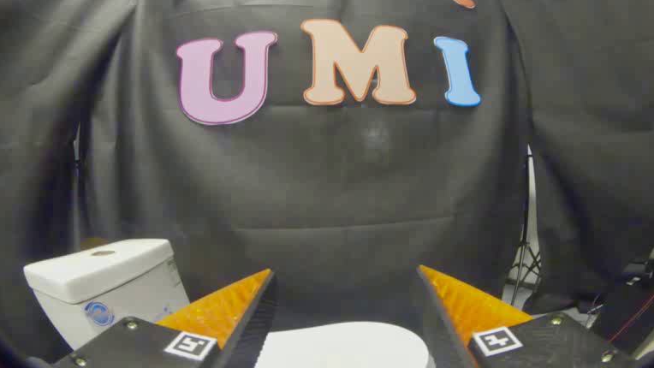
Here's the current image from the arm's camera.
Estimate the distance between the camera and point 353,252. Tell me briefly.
Close to 76.5 cm.

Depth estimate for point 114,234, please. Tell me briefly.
About 59.8 cm from the camera.

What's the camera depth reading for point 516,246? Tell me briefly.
Maybe 90.2 cm.

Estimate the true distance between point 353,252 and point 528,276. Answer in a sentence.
I'd say 91.6 cm.

